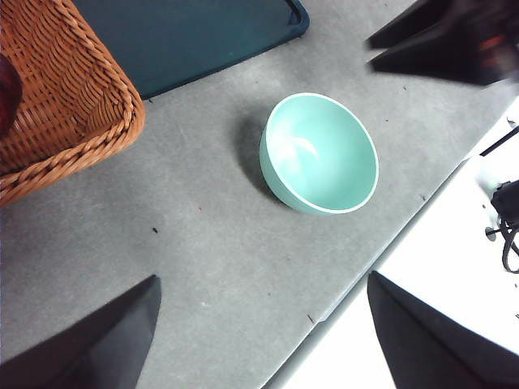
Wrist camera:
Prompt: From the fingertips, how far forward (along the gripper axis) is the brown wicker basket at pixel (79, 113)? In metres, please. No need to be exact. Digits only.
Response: 0.19

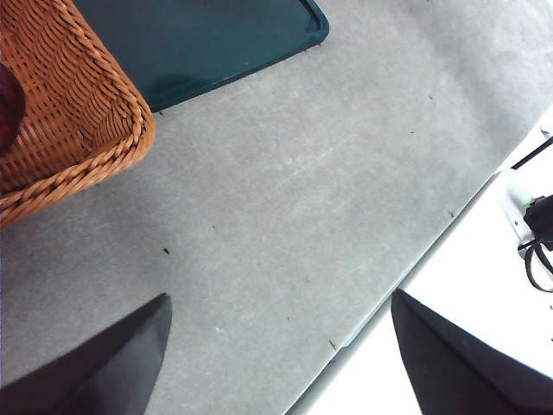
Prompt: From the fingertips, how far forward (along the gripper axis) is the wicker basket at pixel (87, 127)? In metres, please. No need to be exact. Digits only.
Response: 0.19

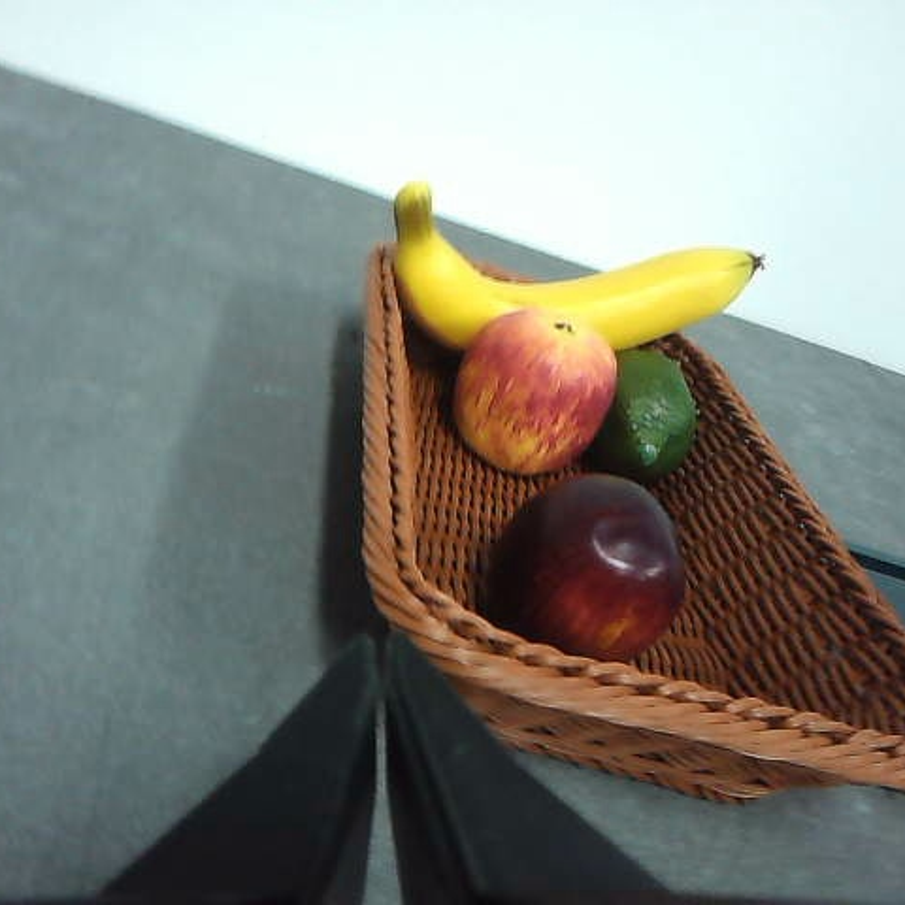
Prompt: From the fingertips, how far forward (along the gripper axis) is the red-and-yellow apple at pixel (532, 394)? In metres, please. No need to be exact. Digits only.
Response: 0.24

